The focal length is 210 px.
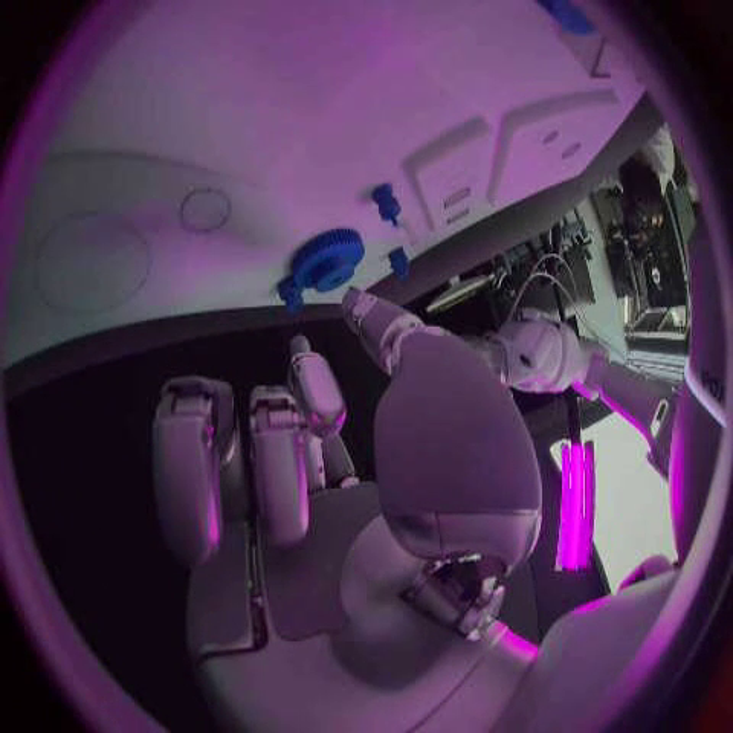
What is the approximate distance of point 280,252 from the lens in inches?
4.98

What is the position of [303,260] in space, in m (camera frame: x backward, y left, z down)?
(-0.134, 0.040, -0.060)

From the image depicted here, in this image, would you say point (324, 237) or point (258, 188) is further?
point (324, 237)

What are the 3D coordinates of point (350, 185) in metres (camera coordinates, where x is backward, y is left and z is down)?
(-0.097, 0.005, -0.080)

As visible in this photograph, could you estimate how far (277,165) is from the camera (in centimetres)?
6.5

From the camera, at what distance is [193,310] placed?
0.417 feet

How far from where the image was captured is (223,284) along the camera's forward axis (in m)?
0.123

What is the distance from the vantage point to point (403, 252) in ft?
0.688

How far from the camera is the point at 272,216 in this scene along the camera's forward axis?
0.092 m

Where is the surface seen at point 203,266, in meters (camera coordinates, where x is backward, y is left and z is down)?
(-0.095, 0.091, -0.047)

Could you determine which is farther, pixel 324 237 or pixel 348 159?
pixel 324 237

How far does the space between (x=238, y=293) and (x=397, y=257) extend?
0.519ft

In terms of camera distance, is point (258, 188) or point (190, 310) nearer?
point (258, 188)

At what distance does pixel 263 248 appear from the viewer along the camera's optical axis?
113 mm

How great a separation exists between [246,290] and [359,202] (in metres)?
0.104

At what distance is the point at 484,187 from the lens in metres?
0.129

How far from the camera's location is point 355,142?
0.232 ft

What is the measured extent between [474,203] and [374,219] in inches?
4.04

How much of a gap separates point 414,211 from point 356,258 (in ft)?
0.191

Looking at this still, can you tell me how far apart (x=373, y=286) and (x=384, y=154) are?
0.226 metres

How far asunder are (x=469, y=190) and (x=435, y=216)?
35 millimetres
